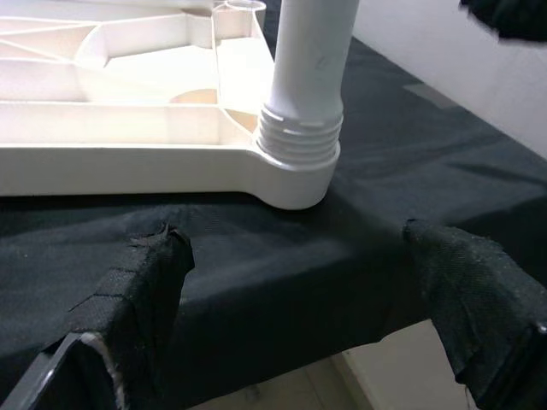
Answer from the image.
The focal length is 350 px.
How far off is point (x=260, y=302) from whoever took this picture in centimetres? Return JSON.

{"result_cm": 19.1}

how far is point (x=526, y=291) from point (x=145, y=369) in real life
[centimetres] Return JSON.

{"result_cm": 7.6}

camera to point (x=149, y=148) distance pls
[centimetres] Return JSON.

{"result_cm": 20.4}

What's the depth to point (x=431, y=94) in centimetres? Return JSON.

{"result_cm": 41.7}

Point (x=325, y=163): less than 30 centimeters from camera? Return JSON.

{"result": true}

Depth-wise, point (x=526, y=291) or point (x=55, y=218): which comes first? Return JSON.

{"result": "point (x=526, y=291)"}

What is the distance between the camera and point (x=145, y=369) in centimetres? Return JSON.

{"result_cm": 7.1}

